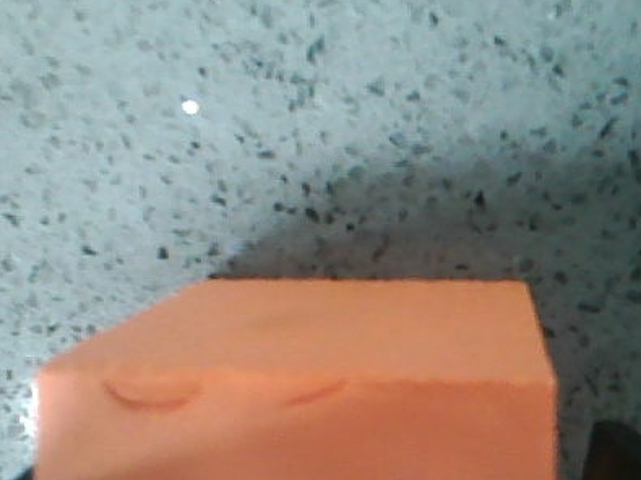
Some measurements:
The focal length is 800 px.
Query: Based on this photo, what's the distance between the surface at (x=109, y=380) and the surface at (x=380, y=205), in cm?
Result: 6.7 centimetres.
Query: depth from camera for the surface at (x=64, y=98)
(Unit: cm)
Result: 15.3 centimetres.
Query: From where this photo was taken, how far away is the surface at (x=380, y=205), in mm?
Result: 144 millimetres.
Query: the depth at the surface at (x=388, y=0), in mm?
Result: 141 millimetres.
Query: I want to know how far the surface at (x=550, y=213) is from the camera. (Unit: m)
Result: 0.139 metres.
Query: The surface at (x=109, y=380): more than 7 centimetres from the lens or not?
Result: Yep.
